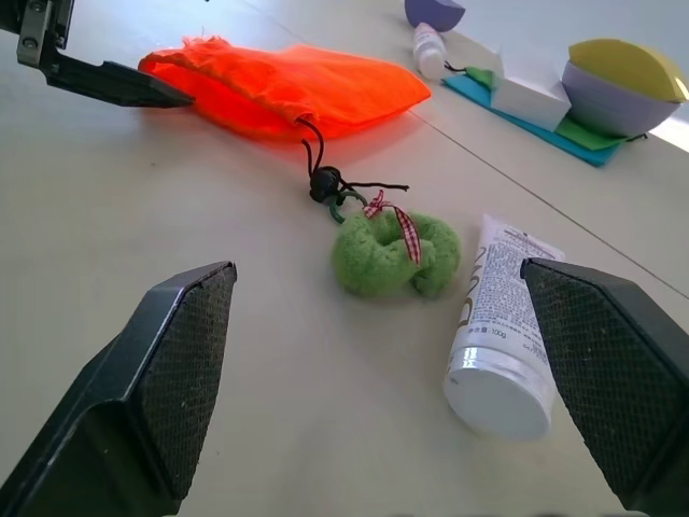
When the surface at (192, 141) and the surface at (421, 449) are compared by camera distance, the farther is the surface at (192, 141).
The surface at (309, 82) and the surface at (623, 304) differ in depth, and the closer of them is the surface at (623, 304).
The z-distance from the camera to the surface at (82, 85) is 9.2 in.
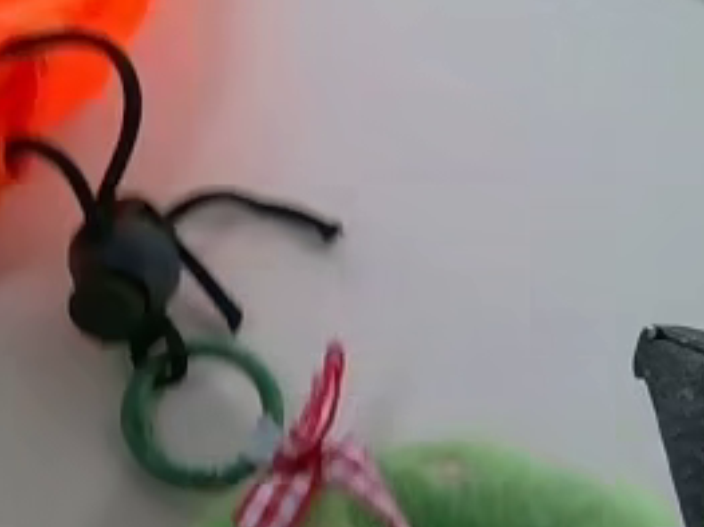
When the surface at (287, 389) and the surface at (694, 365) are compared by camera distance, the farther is the surface at (287, 389).
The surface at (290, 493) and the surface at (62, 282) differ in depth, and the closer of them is the surface at (290, 493).
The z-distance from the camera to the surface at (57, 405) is 5.7 in.
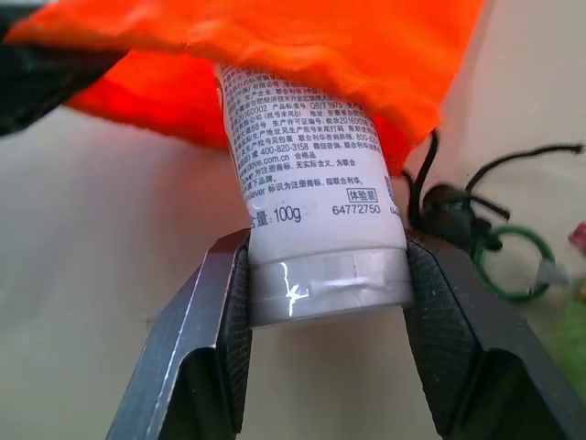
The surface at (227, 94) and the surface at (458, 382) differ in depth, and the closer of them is the surface at (458, 382).
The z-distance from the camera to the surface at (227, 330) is 2.4 in.
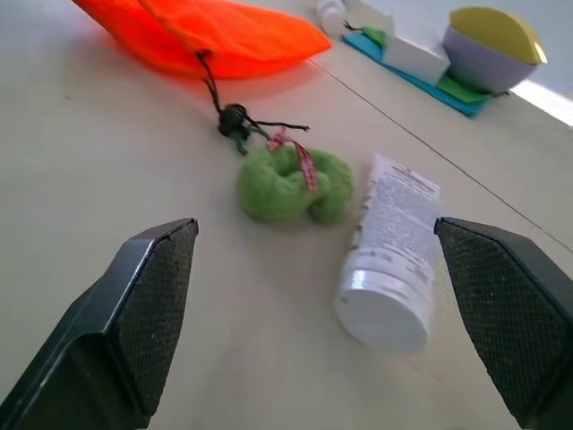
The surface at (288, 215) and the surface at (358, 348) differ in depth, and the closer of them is the surface at (358, 348).
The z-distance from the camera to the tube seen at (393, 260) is 6.4 in.
